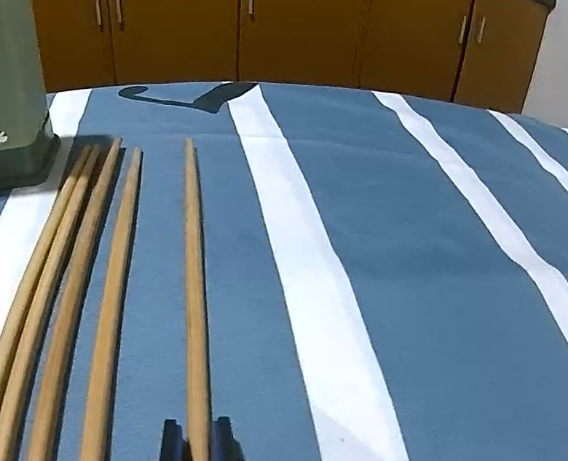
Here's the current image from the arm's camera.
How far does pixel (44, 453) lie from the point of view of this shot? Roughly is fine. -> It's about 4 in away.
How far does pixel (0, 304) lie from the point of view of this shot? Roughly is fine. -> It's about 6 in away.
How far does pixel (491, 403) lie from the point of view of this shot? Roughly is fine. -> It's about 6 in away.
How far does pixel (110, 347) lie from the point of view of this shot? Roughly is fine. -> It's about 5 in away.
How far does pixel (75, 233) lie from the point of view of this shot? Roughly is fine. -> It's about 7 in away.
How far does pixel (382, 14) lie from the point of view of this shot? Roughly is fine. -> It's about 52 in away.
